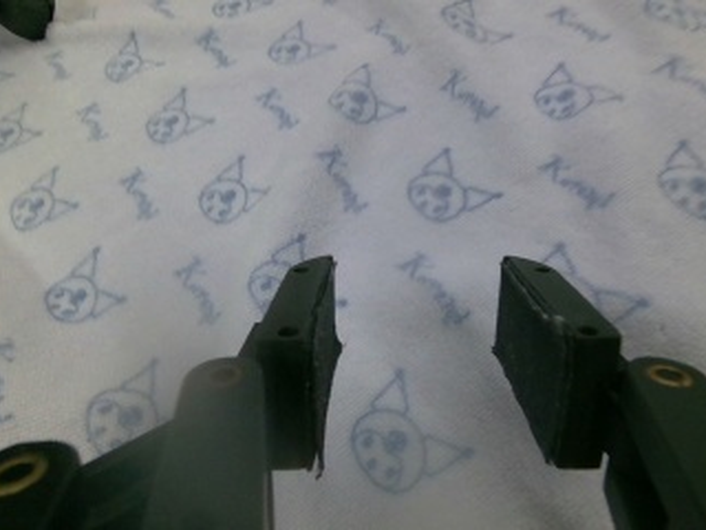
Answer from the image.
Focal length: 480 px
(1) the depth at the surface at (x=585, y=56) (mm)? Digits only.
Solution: 179
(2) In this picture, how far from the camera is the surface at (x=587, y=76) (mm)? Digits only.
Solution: 174
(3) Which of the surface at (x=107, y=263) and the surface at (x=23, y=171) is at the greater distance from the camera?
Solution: surface at (x=23, y=171)
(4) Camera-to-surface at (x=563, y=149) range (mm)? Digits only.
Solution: 160
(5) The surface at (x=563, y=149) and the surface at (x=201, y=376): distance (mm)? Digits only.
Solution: 142
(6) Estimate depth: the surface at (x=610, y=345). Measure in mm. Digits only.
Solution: 68
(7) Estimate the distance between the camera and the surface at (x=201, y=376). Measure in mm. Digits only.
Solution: 69
